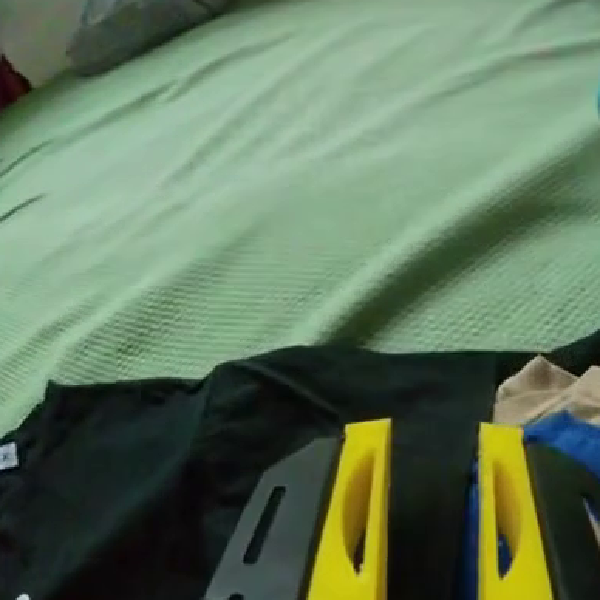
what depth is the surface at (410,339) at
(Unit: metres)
0.335
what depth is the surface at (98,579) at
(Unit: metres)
0.304
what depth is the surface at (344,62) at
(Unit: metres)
0.708
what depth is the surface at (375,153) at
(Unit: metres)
0.508
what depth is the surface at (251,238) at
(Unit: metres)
0.470
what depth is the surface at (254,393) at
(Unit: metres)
0.325
